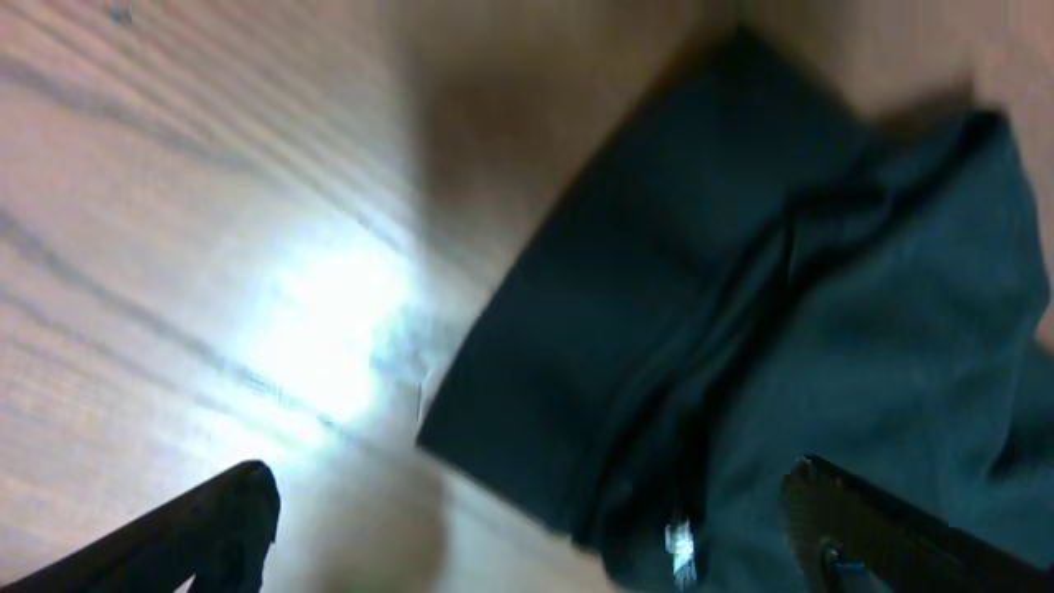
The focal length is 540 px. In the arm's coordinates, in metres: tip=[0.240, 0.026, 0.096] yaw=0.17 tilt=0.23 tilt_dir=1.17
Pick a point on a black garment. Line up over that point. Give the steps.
Black garment: at (769, 302)
Spot straight below the gripper: (492, 312)
Gap right in the picture ≈ 0.099 m
Gap up in the picture ≈ 0.006 m
Picture right, in the arm's axes = (cos(yaw), sin(yaw)) = (cos(0.17), sin(0.17)) = (0.986, 0.169)
Picture up, in the arm's axes = (-sin(yaw), cos(yaw)) = (-0.169, 0.986)
Move = gap right * picture right + gap up * picture up = 0.099 * (0.986, 0.169) + 0.006 * (-0.169, 0.986) = (0.097, 0.023) m
New position = tip + move = (0.240, 0.026) + (0.097, 0.023) = (0.337, 0.049) m
Distance to move = sqrt(0.097^2 + 0.023^2) = 0.100 m
Already lined up (within 0.02 m)? 0.100 >= 0.02, so no
